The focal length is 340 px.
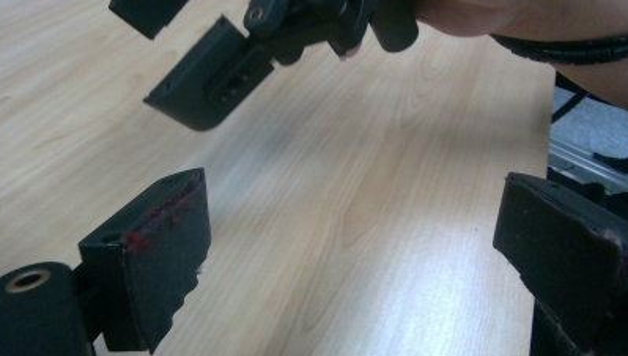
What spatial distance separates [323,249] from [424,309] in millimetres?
73

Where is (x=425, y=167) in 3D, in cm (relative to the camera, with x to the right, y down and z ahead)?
(9.1, -0.8, 27.6)

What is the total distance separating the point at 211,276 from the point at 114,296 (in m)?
0.153

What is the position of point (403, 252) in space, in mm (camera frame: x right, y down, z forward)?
(61, 51, 230)

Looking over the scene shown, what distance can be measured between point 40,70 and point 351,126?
266 mm

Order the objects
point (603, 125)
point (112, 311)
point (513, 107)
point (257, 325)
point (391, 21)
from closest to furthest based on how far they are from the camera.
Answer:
1. point (112, 311)
2. point (391, 21)
3. point (257, 325)
4. point (513, 107)
5. point (603, 125)

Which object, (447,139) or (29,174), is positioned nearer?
(29,174)

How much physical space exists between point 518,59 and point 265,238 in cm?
35.7

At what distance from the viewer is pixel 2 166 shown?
0.766ft

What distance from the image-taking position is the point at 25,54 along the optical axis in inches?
11.74

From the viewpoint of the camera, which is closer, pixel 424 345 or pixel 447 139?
pixel 424 345

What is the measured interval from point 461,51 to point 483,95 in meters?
0.072

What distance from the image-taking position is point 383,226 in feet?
0.790

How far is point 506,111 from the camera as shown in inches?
12.97

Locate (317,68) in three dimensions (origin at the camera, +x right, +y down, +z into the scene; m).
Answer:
(0.003, -0.106, 0.332)

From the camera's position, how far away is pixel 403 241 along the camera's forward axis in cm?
23.5

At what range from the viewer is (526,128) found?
31.8 centimetres

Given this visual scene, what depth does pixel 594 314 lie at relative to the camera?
0.209 ft

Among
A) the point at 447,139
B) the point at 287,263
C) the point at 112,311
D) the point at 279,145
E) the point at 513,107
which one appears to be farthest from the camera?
the point at 513,107

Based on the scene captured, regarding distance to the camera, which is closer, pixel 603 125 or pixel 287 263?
pixel 287 263

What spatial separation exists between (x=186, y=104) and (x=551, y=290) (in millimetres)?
114

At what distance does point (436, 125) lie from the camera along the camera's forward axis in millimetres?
307

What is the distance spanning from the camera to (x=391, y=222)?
0.243 metres
